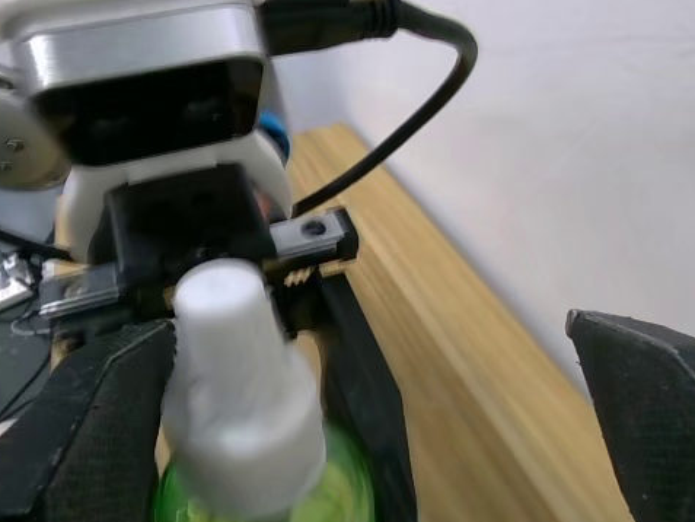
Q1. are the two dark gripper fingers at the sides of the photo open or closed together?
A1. open, spread apart

Q2. I'd like to know which is nearer the camera: the point at (465, 32) or the point at (560, 44).
A2. point at (465, 32)

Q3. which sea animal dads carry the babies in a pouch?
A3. seahorses

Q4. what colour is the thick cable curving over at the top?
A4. black

Q5. please estimate depth for the point at (315, 478)
(Unit: inches)
A5. 4.0

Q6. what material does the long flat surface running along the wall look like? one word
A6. wood

Q7. how far away is the cap at (235, 363) from the camera in this shot
(Unit: inches)
A7. 3.4

